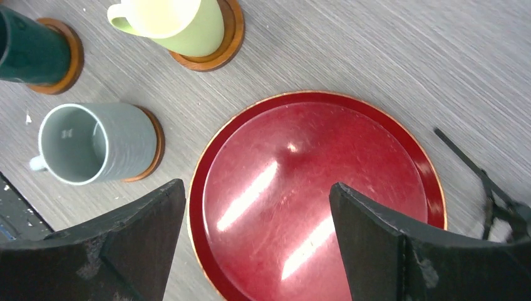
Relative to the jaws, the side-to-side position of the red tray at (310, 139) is 6.4 cm right.
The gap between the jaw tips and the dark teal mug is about 36.6 cm.
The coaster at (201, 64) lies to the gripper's left.
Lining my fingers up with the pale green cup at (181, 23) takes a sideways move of 7.2 cm left.
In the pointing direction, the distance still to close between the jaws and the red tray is 14.8 cm.
